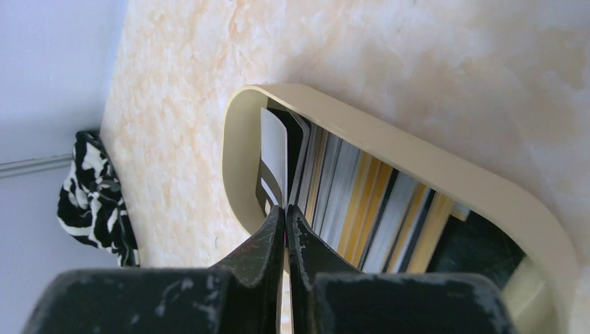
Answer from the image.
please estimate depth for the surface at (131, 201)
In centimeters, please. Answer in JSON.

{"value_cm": 66.5}

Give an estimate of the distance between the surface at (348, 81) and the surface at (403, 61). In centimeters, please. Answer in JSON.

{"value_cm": 3.4}

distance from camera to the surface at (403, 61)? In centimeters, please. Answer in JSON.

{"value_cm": 14.5}

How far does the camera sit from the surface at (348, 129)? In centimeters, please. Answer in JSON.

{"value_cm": 13.0}

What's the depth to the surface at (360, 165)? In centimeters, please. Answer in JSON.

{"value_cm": 14.8}

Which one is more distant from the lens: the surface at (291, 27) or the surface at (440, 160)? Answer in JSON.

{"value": "surface at (291, 27)"}

